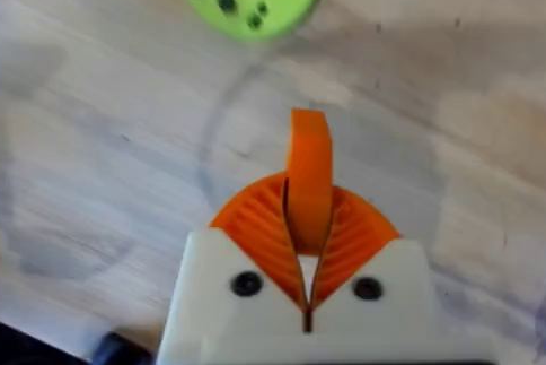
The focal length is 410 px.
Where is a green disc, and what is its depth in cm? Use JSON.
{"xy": [257, 14], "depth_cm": 25.9}
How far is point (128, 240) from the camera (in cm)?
33.3
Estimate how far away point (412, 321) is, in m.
0.126
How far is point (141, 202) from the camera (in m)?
0.323
